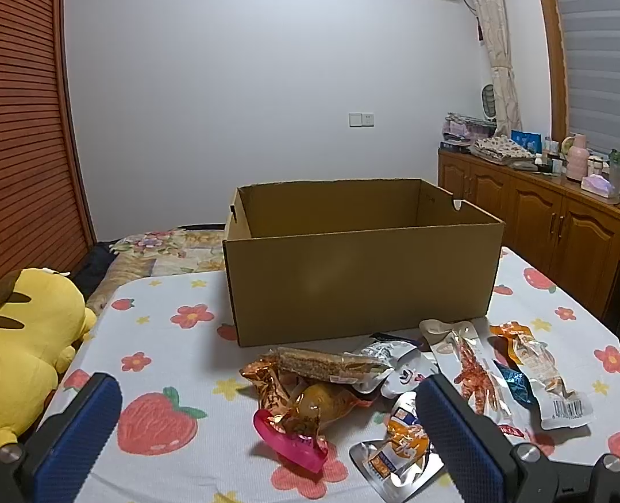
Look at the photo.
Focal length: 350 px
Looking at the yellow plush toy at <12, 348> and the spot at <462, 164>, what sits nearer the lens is the yellow plush toy at <12, 348>.
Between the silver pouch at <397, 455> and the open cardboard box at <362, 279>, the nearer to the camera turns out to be the silver pouch.
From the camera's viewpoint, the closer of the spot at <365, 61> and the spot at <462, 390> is the spot at <462, 390>.
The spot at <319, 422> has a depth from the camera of 9.3 in.
